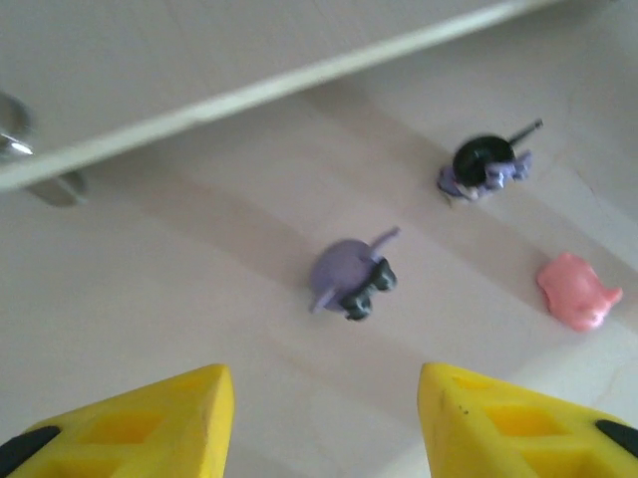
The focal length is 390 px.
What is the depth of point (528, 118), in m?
0.287
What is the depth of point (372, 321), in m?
0.228
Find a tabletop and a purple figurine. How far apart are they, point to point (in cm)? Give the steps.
Tabletop: pixel (150, 299), depth ~ 20.8 cm
Purple figurine: pixel (349, 279), depth ~ 17.9 cm
Difference across the image ~ 10.5 cm
Depth difference = 20.8 - 17.9 = 2.9 cm
Distance = sqrt(difference across the image**2 + depth difference**2) = sqrt(10.5**2 + 2.9**2) = 10.9 cm
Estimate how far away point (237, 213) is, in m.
0.229
